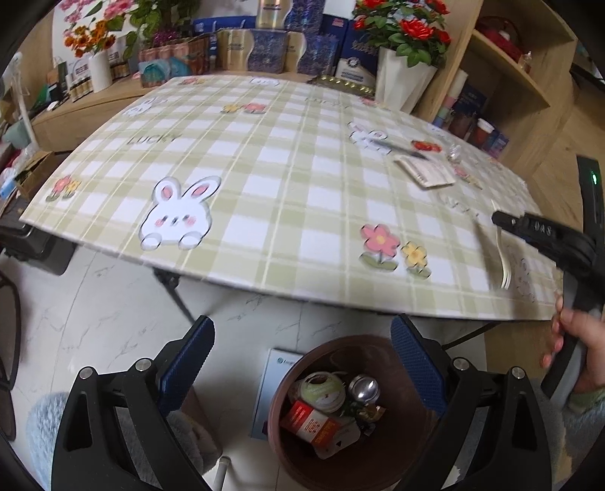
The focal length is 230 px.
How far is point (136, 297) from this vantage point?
0.597m

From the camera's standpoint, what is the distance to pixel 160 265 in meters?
0.165

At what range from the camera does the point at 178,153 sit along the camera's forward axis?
0.247 m

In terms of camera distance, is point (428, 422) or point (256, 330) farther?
point (256, 330)

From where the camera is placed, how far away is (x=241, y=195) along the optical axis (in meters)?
0.221

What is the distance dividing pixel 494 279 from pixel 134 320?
0.847 meters

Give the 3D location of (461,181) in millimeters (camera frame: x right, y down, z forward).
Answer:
(298, -130, 344)

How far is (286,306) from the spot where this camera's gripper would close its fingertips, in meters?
0.570

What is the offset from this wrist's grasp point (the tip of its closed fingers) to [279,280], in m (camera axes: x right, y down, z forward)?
(-0.016, -0.012, 0.048)

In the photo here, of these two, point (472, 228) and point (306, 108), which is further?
point (306, 108)

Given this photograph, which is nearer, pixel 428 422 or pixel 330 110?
pixel 428 422

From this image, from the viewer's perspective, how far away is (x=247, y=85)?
16.67 inches

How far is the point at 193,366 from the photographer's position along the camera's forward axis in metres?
0.082

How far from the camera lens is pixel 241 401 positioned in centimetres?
50.5

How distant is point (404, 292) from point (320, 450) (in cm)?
33.1

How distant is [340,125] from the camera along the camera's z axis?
35.3 centimetres

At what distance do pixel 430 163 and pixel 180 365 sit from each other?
1.350 feet

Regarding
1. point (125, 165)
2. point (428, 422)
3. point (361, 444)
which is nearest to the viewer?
point (125, 165)

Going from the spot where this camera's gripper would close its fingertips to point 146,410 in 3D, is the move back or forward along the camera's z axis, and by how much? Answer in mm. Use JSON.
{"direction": "back", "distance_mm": 87}

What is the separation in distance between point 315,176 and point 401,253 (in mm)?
127

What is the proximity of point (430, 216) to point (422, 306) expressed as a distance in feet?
0.426

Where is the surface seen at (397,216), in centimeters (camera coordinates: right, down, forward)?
(11.0, -3.9, 24.5)

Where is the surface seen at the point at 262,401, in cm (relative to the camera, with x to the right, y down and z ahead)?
(-8.9, 35.6, 46.1)

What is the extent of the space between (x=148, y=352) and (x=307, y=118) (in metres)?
0.706

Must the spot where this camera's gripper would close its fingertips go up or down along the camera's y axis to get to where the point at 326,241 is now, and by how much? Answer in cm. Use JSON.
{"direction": "up", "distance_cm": 4.3}

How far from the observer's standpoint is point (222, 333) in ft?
1.975

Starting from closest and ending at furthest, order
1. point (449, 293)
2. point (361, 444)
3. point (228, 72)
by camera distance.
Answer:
1. point (449, 293)
2. point (361, 444)
3. point (228, 72)
